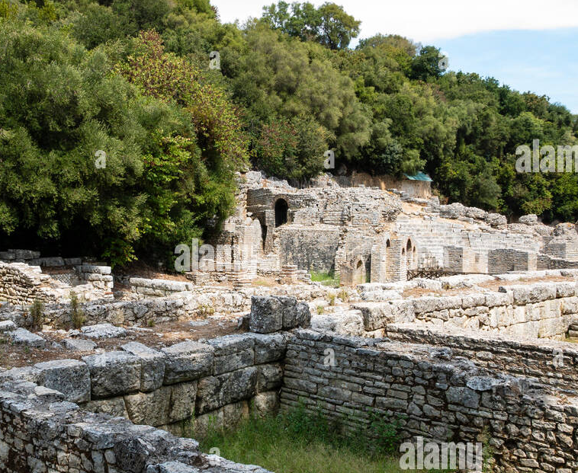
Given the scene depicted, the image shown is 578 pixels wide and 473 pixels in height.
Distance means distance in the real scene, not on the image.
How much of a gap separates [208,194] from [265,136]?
53.5 ft

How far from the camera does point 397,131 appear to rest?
176ft

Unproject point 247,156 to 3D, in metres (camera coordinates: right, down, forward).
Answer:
(-2.38, -4.41, 34.24)

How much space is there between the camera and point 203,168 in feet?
79.0

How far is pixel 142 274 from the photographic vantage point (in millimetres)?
21557

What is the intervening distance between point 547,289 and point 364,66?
1824 inches

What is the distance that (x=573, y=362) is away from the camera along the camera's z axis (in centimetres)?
892

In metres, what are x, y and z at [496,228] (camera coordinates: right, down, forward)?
(11.94, -0.33, 37.18)

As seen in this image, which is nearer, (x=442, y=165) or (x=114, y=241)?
(x=114, y=241)

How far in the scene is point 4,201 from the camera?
16.5 m

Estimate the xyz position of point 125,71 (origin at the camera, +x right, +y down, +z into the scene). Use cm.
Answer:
(-684, -686, 2531)

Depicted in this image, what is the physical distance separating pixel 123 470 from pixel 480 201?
2153 inches

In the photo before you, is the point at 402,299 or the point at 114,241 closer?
the point at 402,299

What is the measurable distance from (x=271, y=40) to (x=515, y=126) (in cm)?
2787

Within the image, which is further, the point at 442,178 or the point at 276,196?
the point at 442,178

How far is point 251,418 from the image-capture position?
310 inches

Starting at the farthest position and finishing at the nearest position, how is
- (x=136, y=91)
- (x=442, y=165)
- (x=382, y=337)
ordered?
(x=442, y=165) → (x=136, y=91) → (x=382, y=337)

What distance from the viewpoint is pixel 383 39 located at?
77.9 metres

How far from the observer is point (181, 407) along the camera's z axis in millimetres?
6968

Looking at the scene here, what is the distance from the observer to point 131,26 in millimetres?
37099

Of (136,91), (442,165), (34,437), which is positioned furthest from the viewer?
(442,165)

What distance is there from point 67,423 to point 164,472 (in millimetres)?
1100

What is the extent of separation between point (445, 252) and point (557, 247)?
5489mm
